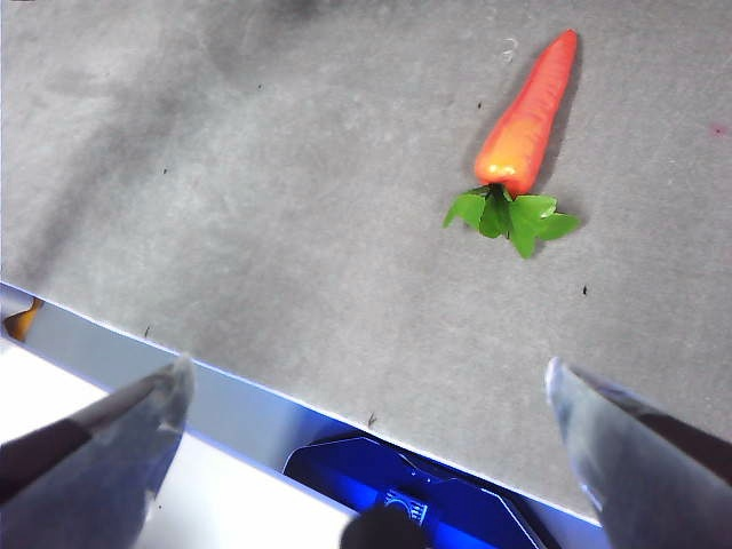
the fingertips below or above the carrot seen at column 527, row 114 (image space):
below
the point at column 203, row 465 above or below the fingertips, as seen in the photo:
below
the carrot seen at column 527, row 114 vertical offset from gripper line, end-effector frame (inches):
up 1.8
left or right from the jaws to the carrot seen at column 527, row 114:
right
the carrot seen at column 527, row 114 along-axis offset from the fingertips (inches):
10.0
